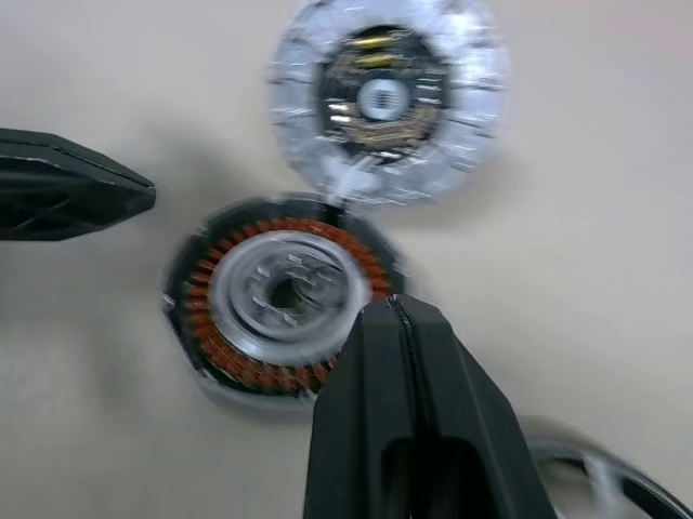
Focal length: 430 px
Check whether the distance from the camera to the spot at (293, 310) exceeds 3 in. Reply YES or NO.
YES.
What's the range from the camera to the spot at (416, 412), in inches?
2.4 in.
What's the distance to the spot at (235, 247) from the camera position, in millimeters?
173 mm.
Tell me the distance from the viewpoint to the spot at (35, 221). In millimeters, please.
139 mm.
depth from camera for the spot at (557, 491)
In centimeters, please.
14.8 cm.
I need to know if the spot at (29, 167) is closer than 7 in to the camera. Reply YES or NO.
YES.
